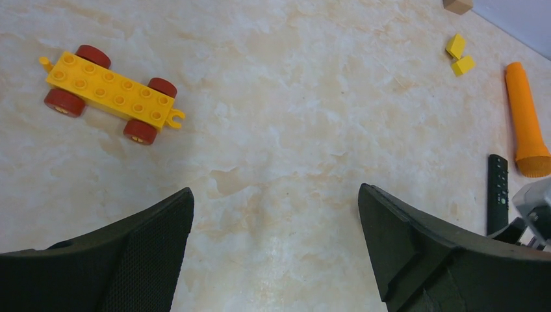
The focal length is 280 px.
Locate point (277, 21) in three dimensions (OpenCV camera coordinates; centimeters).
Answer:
(-0.3, -17.7, 36.8)

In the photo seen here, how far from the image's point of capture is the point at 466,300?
0.067 metres

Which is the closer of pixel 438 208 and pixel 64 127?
pixel 64 127

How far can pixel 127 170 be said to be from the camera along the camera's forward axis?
0.260 meters

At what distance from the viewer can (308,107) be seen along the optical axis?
14.06 inches

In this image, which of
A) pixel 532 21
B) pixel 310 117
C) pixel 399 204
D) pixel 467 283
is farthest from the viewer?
pixel 532 21

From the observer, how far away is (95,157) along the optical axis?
0.252 m

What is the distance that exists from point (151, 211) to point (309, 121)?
10.64 inches

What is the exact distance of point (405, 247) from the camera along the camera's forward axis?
9.8 cm

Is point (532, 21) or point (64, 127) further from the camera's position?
point (532, 21)

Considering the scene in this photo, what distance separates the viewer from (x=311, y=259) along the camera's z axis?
31.5 centimetres

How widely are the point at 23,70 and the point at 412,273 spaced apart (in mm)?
329

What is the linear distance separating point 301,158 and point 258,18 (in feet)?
0.613

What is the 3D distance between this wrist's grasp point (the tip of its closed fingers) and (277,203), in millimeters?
167

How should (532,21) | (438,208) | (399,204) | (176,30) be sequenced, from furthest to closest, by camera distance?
(532,21), (438,208), (176,30), (399,204)

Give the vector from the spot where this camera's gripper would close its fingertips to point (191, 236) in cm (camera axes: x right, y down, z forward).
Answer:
(-8.6, 5.8, 12.1)

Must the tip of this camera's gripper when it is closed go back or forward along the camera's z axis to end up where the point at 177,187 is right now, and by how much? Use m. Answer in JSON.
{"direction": "forward", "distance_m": 0.125}

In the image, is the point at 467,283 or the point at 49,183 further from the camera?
the point at 49,183

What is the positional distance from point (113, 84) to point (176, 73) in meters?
0.069

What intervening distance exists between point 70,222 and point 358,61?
0.393 meters

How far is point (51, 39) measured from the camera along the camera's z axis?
0.257m

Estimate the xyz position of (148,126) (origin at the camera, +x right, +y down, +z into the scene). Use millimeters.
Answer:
(-120, -27, 255)

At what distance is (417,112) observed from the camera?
0.439 m

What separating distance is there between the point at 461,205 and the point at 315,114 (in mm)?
282

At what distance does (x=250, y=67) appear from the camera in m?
0.336

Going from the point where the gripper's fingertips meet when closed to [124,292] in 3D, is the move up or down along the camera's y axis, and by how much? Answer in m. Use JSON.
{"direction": "down", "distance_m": 0.019}

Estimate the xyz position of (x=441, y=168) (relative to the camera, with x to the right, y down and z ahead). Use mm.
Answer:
(251, 19, 434)
